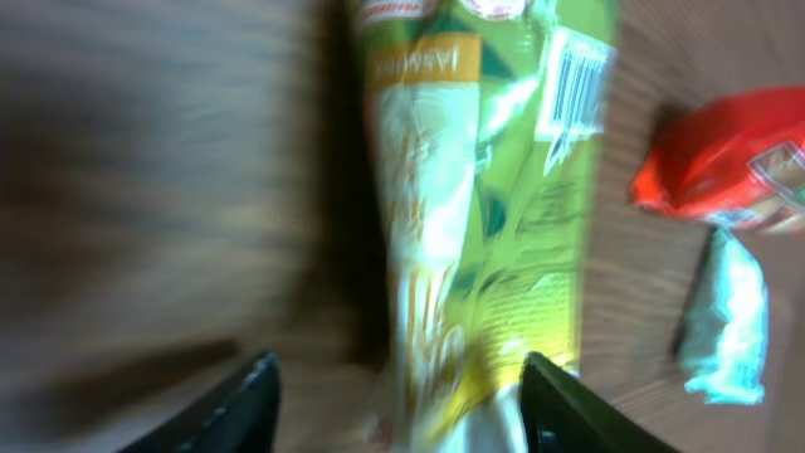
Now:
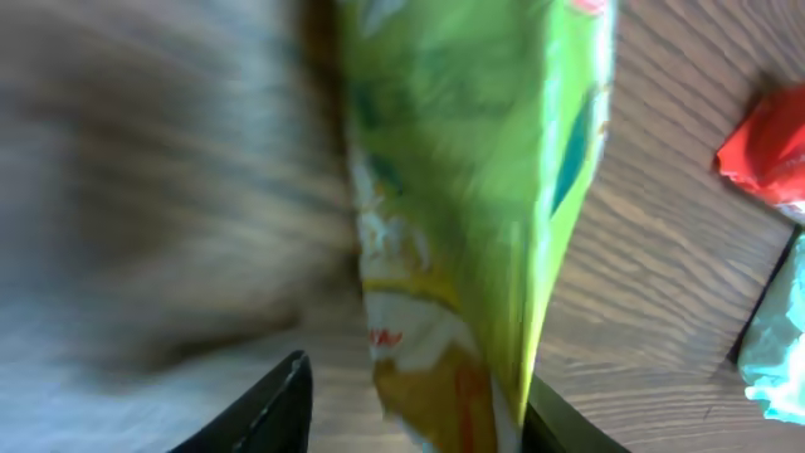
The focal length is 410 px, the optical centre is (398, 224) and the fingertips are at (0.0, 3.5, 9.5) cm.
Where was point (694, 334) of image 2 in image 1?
[638, 342]
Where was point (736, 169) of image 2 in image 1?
[651, 196]
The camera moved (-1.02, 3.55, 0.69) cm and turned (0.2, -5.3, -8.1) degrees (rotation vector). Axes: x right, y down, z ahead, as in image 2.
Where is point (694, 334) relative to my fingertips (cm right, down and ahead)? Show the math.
In image 1: (638, 342)
Lens distortion: small
With the camera's turn undone = (638, 342) rotated by (-0.2, 5.3, 8.1) degrees = (671, 388)
Parallax in y = 388 - 334 = 54 px
Pixels from centre = 388 - 224 = 164 px
Depth = (focal length * move down - pixels from centre * move ahead) / parallax = (410 * 3.55 - 164 * 0.69) / 54 = (1455.5 - 113.16) / 54 = 1342.34 / 54 = 24.9 cm
Right of the camera ≈ 18.2 cm
Down from the camera ≈ 6.8 cm
From the fingertips = (right, down, depth) - fingertips = (18.2, 6.8, 24.9) - (0.0, 3.5, 9.5) = (18.2, 3.3, 15.4) cm
Between the fingers? no
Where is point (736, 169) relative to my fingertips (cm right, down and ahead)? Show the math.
In image 1: (651, 196)
Lens distortion: small
With the camera's turn undone = (651, 196) rotated by (-0.2, 5.3, 8.1) degrees = (708, 237)
Parallax in y = 237 - 169 = 68 px
Pixels from centre = 237 - 224 = 13 px
Depth = (focal length * move down - pixels from centre * move ahead) / parallax = (410 * 3.55 - 13 * 0.69) / 68 = (1455.5 - 8.97) / 68 = 1446.53 / 68 = 21.3 cm
Right of the camera ≈ 17.8 cm
Down from the camera ≈ -2.9 cm
From the fingertips = (right, down, depth) - fingertips = (17.8, -2.9, 21.3) - (0.0, 3.5, 9.5) = (17.8, -6.4, 11.8) cm
Between the fingers? no
